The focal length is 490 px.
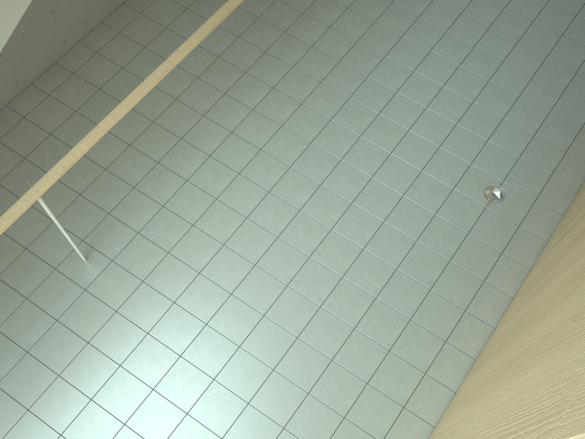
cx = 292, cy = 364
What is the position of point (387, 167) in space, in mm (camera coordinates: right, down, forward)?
(845, -1749, 4310)

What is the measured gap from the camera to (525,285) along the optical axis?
3.79 metres

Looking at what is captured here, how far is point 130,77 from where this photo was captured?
4.56 metres

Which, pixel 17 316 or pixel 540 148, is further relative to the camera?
pixel 540 148

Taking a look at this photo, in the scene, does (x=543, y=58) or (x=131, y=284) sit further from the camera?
(x=543, y=58)

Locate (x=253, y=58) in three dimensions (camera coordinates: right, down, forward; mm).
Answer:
(-377, -2946, 4671)

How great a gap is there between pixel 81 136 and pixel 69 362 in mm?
2132

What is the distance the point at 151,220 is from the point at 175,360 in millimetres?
1281

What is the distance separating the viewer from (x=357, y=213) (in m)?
4.15

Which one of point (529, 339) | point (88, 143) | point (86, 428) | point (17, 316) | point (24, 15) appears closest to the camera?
point (529, 339)

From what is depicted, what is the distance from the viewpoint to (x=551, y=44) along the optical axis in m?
4.82

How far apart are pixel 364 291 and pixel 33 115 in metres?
3.41

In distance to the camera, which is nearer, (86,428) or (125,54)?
(86,428)

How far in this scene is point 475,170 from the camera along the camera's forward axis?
4327 mm

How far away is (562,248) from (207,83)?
3.46 m

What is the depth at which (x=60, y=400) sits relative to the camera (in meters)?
3.59

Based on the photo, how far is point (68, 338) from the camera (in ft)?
12.3

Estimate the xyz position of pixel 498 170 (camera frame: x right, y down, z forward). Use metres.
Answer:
(1.84, -1.74, 4.33)

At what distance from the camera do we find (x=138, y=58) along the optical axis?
464 cm

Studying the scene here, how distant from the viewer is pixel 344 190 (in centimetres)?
423

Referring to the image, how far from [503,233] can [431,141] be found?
109cm

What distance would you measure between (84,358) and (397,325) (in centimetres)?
244

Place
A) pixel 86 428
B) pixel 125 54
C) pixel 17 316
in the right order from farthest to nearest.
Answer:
pixel 125 54 > pixel 17 316 > pixel 86 428
